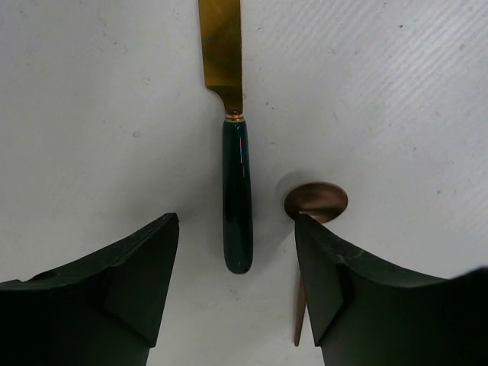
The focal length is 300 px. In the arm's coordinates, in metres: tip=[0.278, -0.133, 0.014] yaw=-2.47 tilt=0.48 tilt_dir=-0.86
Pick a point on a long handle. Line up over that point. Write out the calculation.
Long handle: at (236, 178)
Where the gripper would land: (234, 219)
Gap right in the picture ≈ 0.001 m
Gap up in the picture ≈ 0.024 m
Picture right, in the arm's axes = (cos(yaw), sin(yaw)) = (cos(-2.47), sin(-2.47)) = (-0.783, -0.622)
Picture up, in the arm's axes = (-sin(yaw), cos(yaw)) = (0.622, -0.783)
Move = gap right * picture right + gap up * picture up = 0.001 * (-0.783, -0.622) + 0.024 * (0.622, -0.783) = (0.014, -0.019) m
Target = tip + move = (0.278, -0.133) + (0.014, -0.019) = (0.292, -0.152) m
Length of the move = sqrt(0.014^2 + (-0.019)^2) = 0.024 m
Lined up before moving (within 0.02 m)? 0.024 >= 0.02, so no
